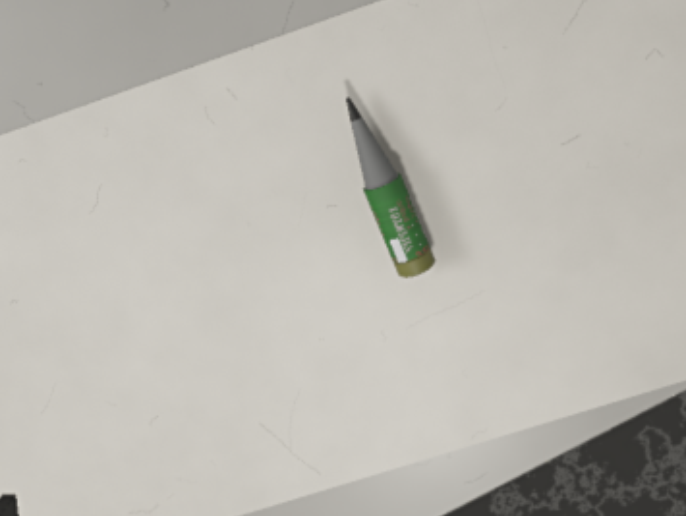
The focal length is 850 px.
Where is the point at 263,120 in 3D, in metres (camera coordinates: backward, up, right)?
(-0.389, 0.064, -0.037)

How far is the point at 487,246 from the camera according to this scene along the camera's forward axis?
40.5 cm

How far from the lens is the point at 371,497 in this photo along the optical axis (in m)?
0.455

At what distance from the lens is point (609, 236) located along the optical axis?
0.400 meters

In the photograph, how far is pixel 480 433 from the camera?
17.28 inches

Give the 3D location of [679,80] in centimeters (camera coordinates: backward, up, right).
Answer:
(-37.3, 8.1, 15.3)

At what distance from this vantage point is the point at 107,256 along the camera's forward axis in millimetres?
416

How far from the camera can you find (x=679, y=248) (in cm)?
40.0

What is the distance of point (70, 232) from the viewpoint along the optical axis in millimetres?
413

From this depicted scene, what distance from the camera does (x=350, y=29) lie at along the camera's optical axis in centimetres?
37.3

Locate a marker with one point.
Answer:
[391, 203]
